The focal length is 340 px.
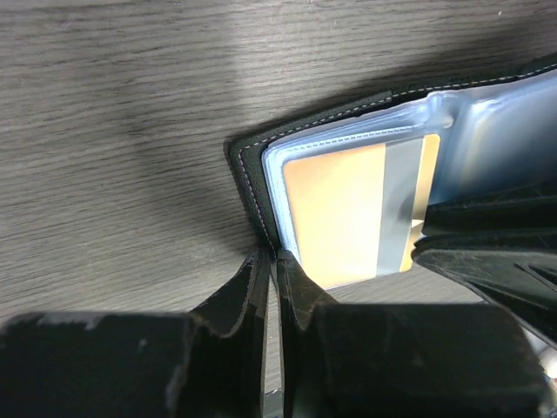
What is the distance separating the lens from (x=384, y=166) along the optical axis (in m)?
0.13

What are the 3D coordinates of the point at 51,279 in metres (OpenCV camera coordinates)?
(-0.078, 0.024, 0.117)

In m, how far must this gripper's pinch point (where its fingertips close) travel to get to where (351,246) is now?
0.04

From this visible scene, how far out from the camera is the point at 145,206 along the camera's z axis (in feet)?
0.37

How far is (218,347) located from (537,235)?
0.398ft

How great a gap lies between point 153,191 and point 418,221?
0.11 m

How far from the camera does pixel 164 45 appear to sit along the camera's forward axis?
0.281ft

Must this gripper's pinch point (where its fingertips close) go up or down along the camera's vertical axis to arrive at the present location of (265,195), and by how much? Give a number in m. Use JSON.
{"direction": "up", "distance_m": 0.024}

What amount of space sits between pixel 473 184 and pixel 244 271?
3.94 inches

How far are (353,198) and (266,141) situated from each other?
0.04 metres

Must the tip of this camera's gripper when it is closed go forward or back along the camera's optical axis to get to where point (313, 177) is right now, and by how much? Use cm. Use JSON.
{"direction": "back", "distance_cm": 2.7}

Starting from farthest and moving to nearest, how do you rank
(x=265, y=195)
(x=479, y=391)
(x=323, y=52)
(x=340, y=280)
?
(x=340, y=280), (x=265, y=195), (x=323, y=52), (x=479, y=391)

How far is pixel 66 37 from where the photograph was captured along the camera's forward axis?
77 mm

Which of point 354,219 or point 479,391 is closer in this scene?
point 479,391

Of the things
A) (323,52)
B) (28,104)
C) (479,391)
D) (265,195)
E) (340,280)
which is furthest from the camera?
(340,280)

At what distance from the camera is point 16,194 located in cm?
9.4

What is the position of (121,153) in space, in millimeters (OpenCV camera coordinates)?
(-46, -17, 99)

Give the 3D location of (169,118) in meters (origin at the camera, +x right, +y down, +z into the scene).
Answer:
(-0.032, -0.026, 0.098)

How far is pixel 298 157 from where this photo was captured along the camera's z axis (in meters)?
0.12

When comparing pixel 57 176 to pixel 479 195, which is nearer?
pixel 57 176

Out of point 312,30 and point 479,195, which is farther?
point 479,195

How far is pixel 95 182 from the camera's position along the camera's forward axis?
0.10m

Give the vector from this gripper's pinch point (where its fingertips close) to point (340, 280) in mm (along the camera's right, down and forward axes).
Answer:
(34, 17, 23)

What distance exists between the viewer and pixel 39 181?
0.09 meters

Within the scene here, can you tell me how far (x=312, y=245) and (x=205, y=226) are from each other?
0.05 metres

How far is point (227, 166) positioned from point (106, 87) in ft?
0.14

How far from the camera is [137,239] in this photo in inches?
4.74
